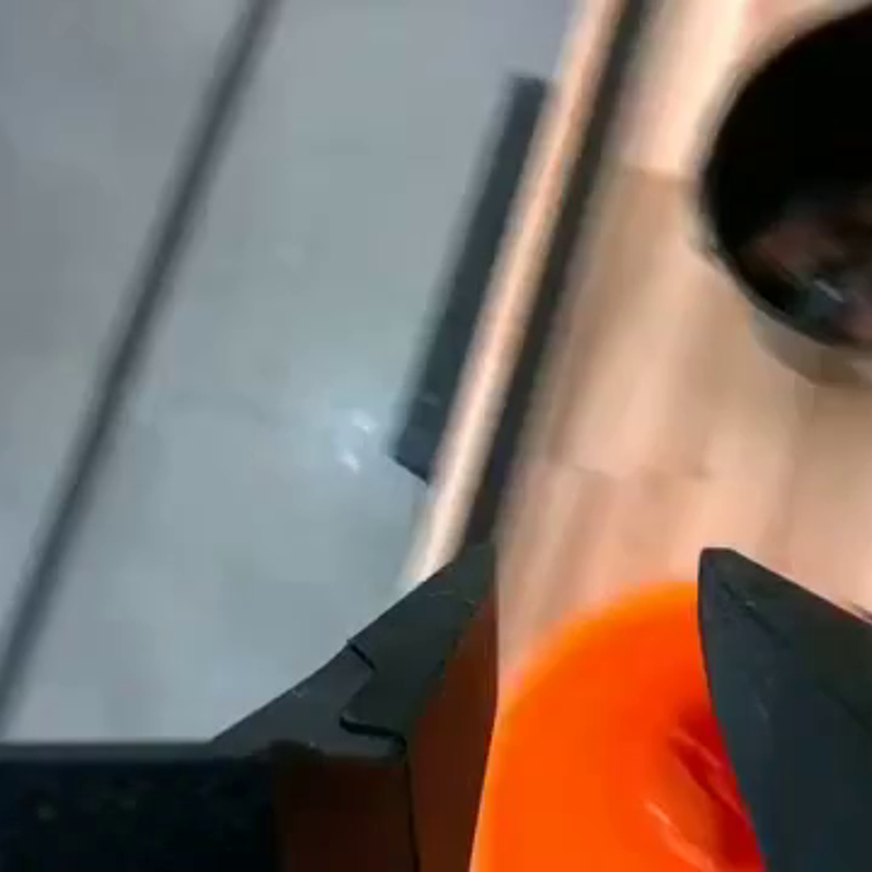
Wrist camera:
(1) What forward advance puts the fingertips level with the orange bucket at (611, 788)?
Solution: 18.5 cm.
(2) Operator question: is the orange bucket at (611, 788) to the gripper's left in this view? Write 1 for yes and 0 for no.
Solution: 0
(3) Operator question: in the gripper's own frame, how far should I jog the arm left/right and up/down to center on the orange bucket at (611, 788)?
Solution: Right by 2.6 cm and down by 21.4 cm.
